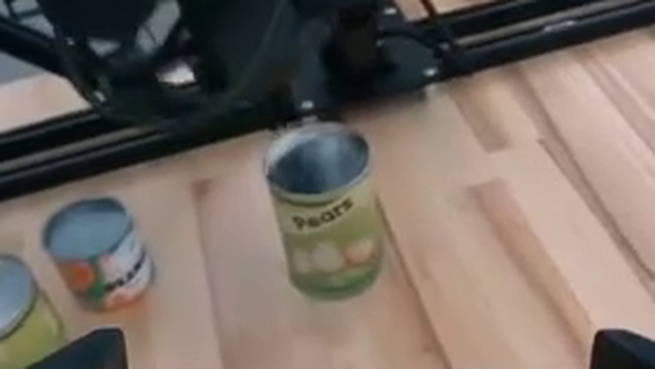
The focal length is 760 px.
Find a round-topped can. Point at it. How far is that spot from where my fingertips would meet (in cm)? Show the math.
Where the fingertips would meet: pixel (375, 357), depth: about 10.9 cm
Round-topped can: pixel (96, 246), depth: about 51.4 cm
Ahead = object depth - fingertip depth = 51.4 - 10.9 = 40.5 cm
Right of the fingertips: about -15.1 cm
Down from the fingertips: about -0.6 cm
Distance = sqrt(ahead^2 + right^2 + down^2) = sqrt(40.5^2 + (-15.1)^2 + (-0.6)^2) = 43.2 cm
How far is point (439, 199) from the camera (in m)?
0.569
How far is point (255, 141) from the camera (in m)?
0.654
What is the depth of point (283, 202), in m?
0.469
